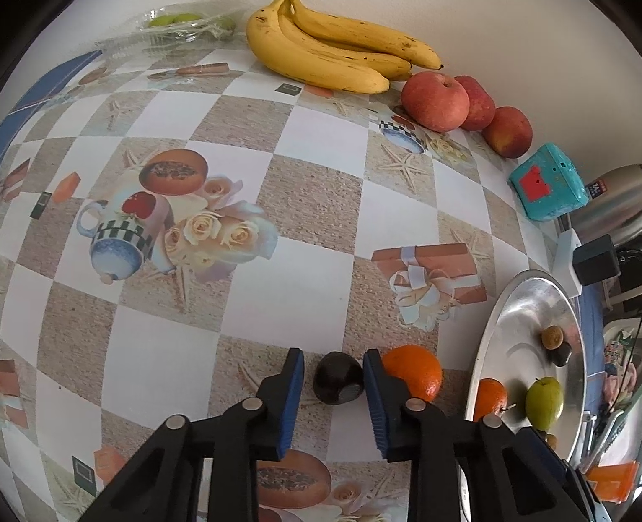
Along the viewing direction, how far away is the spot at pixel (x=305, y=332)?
Approx. 13.4 cm
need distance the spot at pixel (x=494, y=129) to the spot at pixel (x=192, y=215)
Approx. 36.4 cm
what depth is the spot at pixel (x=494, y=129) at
Approx. 25.7 cm
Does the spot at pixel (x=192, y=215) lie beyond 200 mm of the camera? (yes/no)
No
